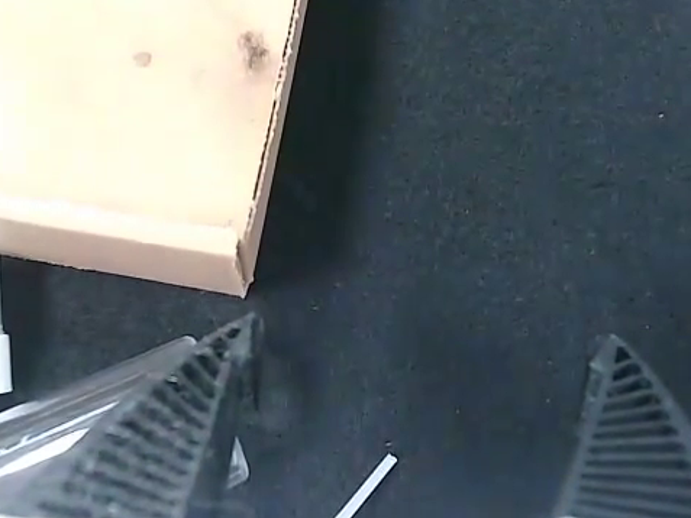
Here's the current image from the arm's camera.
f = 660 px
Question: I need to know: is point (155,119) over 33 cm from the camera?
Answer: No.

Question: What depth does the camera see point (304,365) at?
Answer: ~20.2 cm.

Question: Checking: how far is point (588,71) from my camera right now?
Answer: ~22.4 cm.

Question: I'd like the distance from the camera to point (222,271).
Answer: ~17.8 cm.

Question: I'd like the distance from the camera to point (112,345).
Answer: ~20.0 cm.

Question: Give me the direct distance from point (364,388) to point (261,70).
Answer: ~11.0 cm.

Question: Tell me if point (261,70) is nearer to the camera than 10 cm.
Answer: No.

